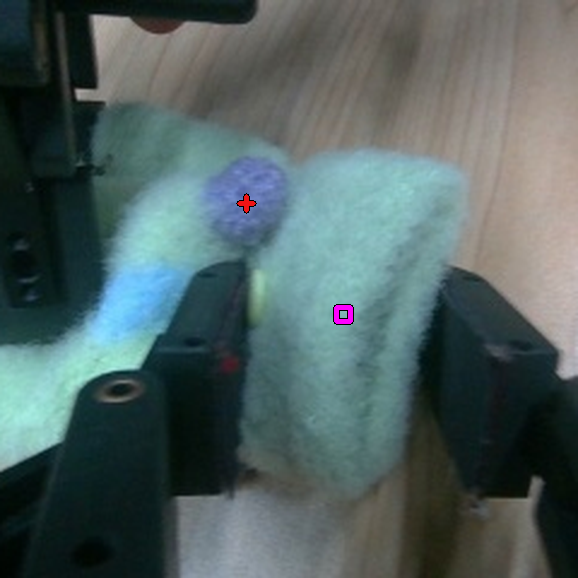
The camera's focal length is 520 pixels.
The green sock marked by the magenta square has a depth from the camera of 3 inches.
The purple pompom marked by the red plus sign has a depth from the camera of 4 inches.
